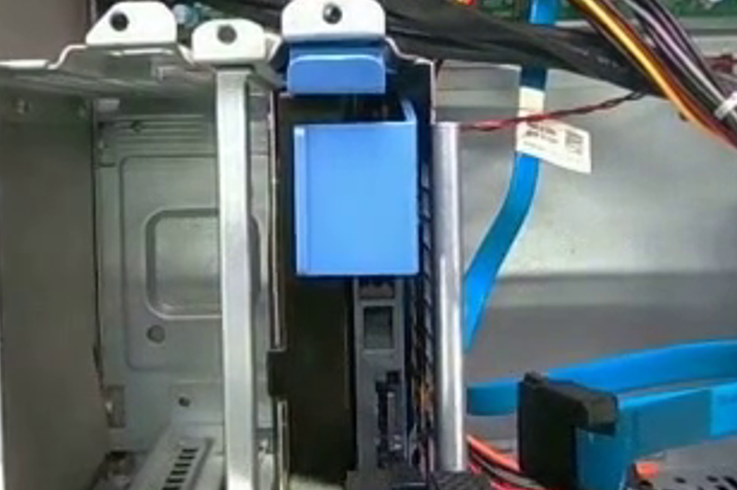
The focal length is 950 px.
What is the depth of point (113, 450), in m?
0.312
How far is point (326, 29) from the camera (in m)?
0.159
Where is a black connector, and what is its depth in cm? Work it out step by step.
Pixel: (556, 412)
Opposite edges: (545, 483), (573, 384)
Size in pixels = sqrt((573 - 545)**2 + (483 - 384)**2) = 103 px
Real size ~ 2.0 cm
Depth = focal length * real size / size in pixels = 950 * 2.0 / 103 = 18.4 cm
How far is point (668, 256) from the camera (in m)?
0.324
